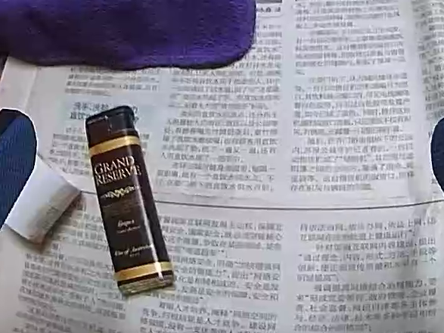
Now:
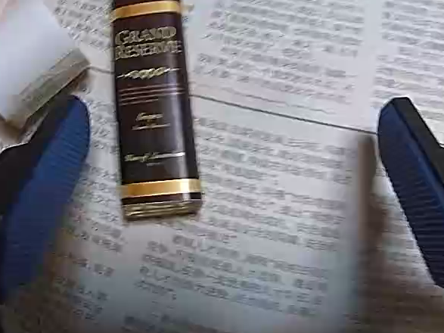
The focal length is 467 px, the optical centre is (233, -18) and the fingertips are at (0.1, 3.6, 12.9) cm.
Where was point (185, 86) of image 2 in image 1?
[148, 197]
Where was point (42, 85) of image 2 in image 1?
[49, 212]
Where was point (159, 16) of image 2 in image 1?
[122, 149]
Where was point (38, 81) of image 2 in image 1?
[45, 209]
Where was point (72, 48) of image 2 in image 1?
[65, 183]
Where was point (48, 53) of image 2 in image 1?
[49, 189]
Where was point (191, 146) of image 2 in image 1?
[159, 239]
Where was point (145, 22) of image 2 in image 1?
[113, 155]
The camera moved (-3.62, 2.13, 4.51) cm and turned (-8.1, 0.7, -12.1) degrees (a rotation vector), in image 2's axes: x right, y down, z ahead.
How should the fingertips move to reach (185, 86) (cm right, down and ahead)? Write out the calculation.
Same point in image 1: (148, 197)
Lens distortion: too large to triangulate
Estimated depth ≈ 13.1 cm
Right of the camera = (x − centre x) × depth ÷ focal length = (185 − 233) × 13.1 ÷ 467 = -1.3 cm
Down from the camera = (y − centre y) × depth ÷ focal length = (86 − (-18)) × 13.1 ÷ 467 = 2.9 cm
From the fingertips = (right, down, depth) − fingertips = (-1.3, 2.9, 13.1) − (0.1, 3.6, 12.9) = (-1.4, -0.7, 0.2) cm
Would the fingertips close on that exact spot? yes
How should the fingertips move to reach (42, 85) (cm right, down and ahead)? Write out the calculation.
Same point in image 1: (49, 212)
Lens distortion: too large to triangulate
Estimated depth ≈ 12.3 cm
Right of the camera ≈ -5.5 cm
Down from the camera ≈ 3.0 cm
From the fingertips = (right, down, depth) − fingertips = (-5.5, 3.0, 12.3) − (0.1, 3.6, 12.9) = (-5.6, -0.6, -0.6) cm
Would the fingertips close on that exact spot? no
